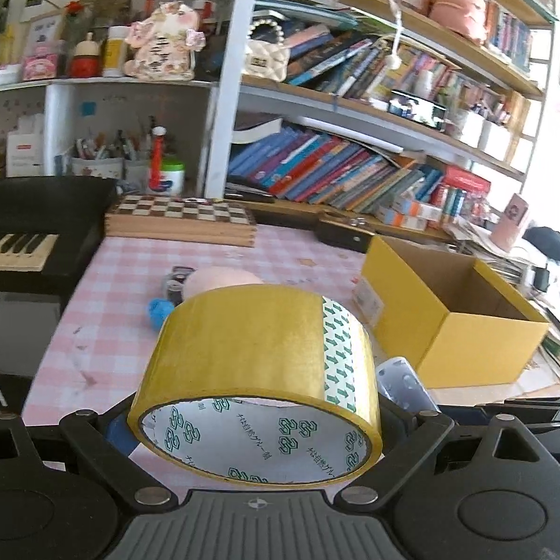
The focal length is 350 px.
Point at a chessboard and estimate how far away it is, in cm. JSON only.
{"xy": [188, 219], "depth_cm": 62.5}
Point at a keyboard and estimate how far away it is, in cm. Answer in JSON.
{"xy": [13, 234], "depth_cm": 52.5}
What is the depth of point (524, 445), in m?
0.07
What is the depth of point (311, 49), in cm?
64.6
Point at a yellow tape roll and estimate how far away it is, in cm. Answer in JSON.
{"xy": [259, 384], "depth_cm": 8.6}
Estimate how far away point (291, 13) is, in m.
0.56
